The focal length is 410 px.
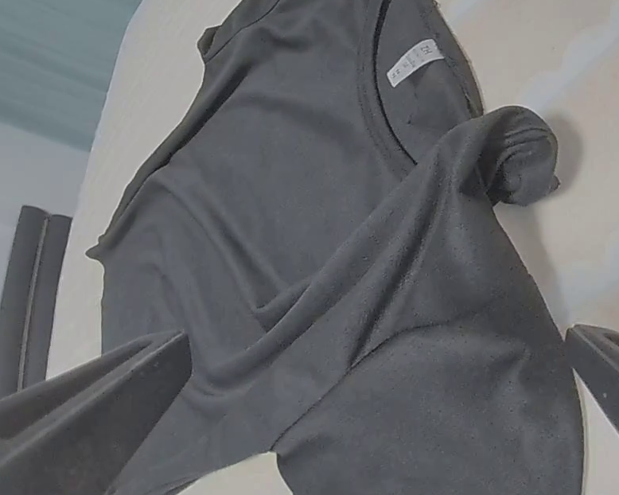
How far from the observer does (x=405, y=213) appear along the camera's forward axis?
0.18m

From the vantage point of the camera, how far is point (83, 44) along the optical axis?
1759mm

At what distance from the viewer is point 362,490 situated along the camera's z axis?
7.20 inches

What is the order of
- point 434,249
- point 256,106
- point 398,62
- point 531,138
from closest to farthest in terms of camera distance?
point 531,138
point 434,249
point 398,62
point 256,106

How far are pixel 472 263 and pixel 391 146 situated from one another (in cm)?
8.3

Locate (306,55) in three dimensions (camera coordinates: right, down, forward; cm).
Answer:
(-0.4, -14.3, 28.9)

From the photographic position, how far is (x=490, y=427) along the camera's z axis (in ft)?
0.46

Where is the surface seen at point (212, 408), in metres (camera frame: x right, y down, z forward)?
(-0.070, 0.117, 0.301)

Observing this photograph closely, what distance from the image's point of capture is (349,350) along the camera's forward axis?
204 mm

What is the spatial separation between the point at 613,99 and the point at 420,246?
0.330ft

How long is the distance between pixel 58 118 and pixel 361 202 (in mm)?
2632

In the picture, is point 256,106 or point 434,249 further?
point 256,106

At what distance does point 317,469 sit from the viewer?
0.679 feet

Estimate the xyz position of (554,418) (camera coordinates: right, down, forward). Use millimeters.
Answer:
(81, 63, 127)

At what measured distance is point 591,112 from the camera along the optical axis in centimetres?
13.2

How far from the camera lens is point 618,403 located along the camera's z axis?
68 millimetres

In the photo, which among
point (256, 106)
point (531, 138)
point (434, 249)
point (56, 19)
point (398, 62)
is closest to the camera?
point (531, 138)

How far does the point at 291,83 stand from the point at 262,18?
0.324 ft

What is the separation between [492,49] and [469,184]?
0.256 feet

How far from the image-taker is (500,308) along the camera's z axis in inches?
5.57

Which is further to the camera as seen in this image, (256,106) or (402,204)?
(256,106)

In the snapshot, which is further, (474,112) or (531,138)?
(474,112)

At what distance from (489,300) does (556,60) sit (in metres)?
0.11
